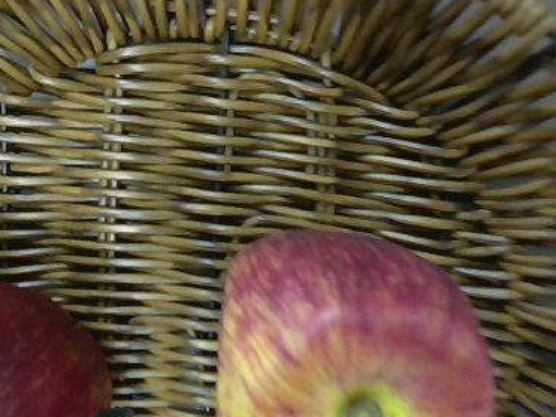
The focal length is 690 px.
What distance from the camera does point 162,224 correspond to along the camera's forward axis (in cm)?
20.4

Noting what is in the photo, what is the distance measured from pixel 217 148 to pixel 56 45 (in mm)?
52

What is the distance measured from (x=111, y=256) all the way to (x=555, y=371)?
134 millimetres

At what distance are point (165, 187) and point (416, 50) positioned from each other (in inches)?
3.15

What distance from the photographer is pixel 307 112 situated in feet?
0.64

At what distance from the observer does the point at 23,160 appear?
7.87 inches

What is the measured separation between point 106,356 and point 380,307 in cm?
10.6

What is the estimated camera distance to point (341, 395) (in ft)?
0.47

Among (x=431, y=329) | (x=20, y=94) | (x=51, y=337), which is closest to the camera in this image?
(x=431, y=329)

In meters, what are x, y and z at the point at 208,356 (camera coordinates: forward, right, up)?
(0.211, -0.021, -0.045)

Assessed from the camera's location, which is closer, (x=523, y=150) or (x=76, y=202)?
(x=523, y=150)

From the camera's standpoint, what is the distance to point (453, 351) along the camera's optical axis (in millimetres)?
143

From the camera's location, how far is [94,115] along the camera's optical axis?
197 millimetres

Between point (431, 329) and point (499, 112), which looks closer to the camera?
point (431, 329)

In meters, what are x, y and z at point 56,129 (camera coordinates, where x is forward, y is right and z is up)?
(0.200, -0.064, 0.023)

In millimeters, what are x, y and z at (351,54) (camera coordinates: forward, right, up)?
(186, 20, 41)

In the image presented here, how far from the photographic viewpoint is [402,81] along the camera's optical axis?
0.617 ft

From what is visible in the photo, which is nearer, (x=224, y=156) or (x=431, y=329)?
(x=431, y=329)

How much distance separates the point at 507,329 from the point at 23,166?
0.494 feet

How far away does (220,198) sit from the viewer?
201 mm

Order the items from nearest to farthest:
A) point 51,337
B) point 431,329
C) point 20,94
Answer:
point 431,329, point 51,337, point 20,94

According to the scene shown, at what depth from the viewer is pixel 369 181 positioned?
200 millimetres

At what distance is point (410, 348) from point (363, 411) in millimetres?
17
